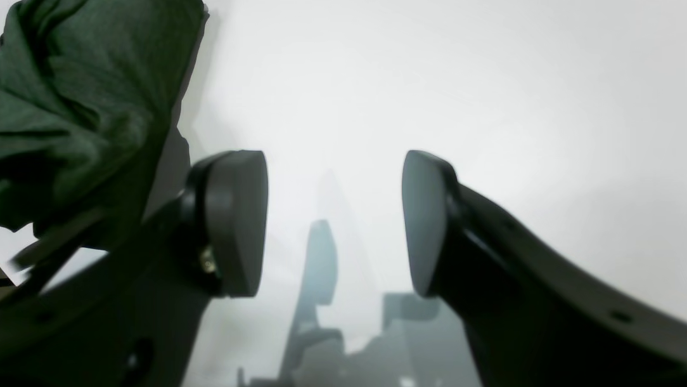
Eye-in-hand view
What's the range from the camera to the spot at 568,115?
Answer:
About 17.3 cm
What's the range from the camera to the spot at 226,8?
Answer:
About 25.4 cm
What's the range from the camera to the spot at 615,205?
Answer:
About 16.3 cm
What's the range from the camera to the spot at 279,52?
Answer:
About 23.5 cm
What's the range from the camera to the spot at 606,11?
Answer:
About 17.3 cm
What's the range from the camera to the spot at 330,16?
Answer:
About 22.5 cm
